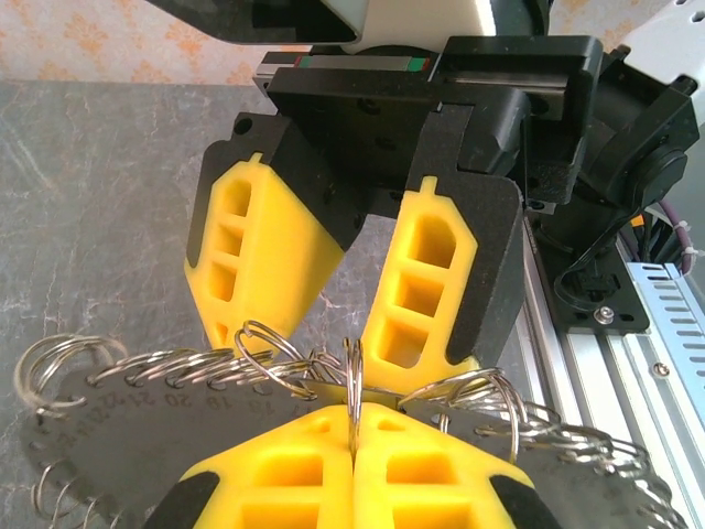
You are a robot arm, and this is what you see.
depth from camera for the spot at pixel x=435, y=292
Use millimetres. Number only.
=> 97
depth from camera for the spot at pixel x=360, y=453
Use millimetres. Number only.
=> 69
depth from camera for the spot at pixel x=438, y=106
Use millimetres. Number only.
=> 101
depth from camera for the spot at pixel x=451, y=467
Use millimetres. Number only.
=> 67
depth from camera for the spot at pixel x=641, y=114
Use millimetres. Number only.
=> 265
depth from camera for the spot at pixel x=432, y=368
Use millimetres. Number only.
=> 94
